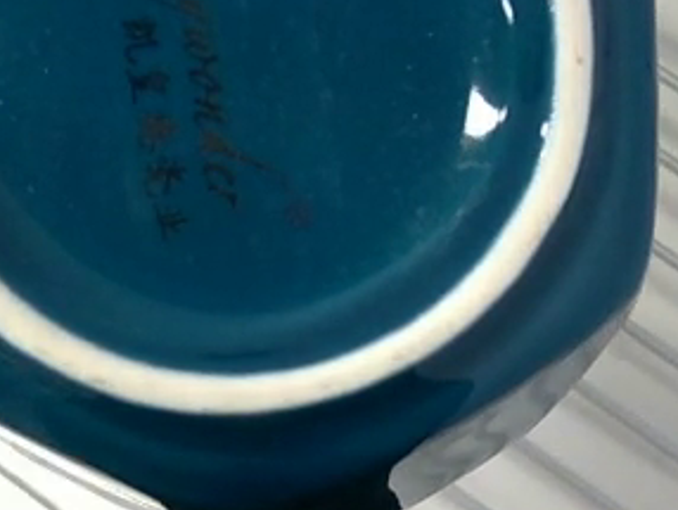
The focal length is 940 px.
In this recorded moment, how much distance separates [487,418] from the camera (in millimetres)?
81

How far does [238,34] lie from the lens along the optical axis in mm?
82

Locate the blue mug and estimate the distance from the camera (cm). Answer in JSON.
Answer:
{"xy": [245, 96], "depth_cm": 8.1}

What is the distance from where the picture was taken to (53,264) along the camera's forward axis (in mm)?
75

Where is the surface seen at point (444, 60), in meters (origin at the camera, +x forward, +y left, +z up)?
(0.082, -0.009, 0.016)

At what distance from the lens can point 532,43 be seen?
0.081 m

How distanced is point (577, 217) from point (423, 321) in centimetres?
1.6

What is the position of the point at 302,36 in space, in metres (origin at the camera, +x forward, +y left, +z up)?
(0.082, 0.003, 0.018)

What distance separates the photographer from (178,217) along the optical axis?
0.078 m

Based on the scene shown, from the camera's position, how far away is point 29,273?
2.86 inches

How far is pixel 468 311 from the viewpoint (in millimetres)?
74

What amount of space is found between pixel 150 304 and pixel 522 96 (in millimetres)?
36

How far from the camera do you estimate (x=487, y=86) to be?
0.082 meters
